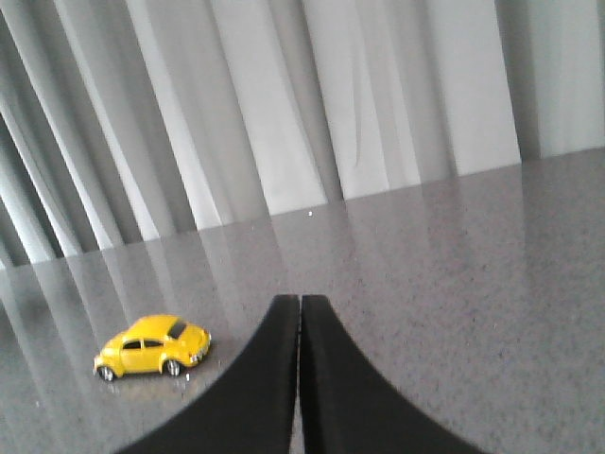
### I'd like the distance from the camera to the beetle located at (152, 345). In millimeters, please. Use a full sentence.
The estimated depth of the beetle located at (152, 345) from the camera is 408 millimeters.

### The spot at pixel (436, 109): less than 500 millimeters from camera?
no

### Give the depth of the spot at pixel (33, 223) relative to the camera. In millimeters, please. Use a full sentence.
The spot at pixel (33, 223) lies at roughly 870 millimeters from the camera.

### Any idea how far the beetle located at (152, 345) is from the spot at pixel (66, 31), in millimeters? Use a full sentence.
Between the beetle located at (152, 345) and the spot at pixel (66, 31), the distance is 560 millimeters.

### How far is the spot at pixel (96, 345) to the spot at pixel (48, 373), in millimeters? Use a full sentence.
The real-world distance between the spot at pixel (96, 345) and the spot at pixel (48, 373) is approximately 49 millimeters.

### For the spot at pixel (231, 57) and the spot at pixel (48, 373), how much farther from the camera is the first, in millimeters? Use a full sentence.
The spot at pixel (231, 57) sits deeper in the scene than the spot at pixel (48, 373), by 251 millimeters.

